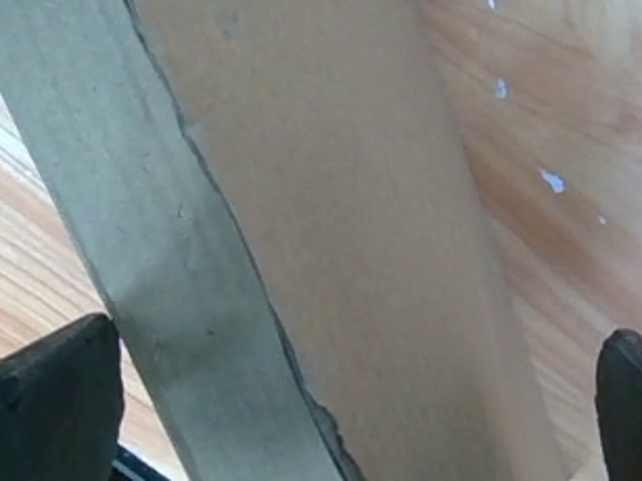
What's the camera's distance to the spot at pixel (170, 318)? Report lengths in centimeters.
Estimated at 13.9 centimeters.
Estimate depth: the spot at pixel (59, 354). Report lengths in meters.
About 0.126 meters.
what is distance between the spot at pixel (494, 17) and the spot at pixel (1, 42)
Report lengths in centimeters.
12.4 centimeters or so.
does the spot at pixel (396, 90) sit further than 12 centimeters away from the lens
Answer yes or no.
Yes
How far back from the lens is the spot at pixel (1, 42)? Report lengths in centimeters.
The spot at pixel (1, 42) sits about 11.7 centimeters away.
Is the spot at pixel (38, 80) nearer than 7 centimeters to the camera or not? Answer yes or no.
No
